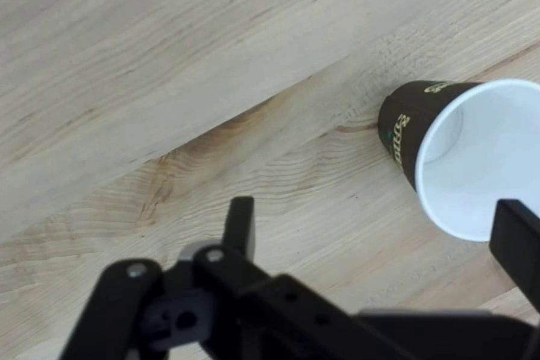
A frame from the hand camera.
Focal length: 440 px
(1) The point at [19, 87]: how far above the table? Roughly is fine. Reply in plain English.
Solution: Relative to the table, the height of the point at [19, 87] is 0 mm.
